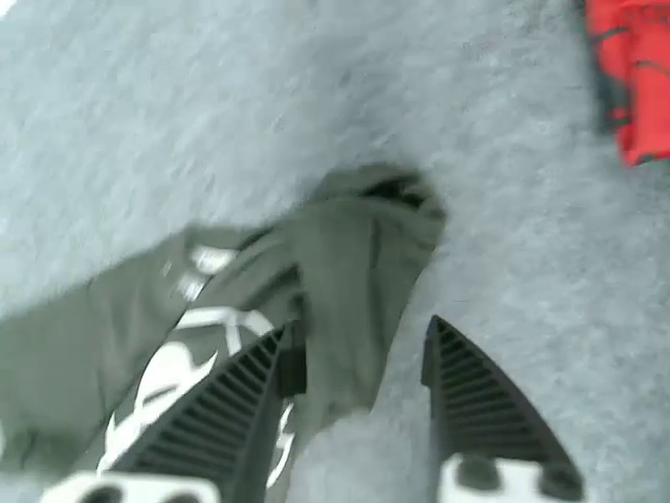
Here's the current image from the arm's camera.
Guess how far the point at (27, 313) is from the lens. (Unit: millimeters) Roughly 312 mm from the viewpoint.
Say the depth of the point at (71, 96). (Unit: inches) Approximately 12.5 in.
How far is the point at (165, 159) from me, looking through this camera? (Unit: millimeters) It's roughly 307 mm from the lens.
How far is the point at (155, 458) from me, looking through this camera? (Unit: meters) About 0.083 m.
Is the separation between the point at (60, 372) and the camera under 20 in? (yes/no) yes
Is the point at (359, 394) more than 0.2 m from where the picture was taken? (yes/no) yes
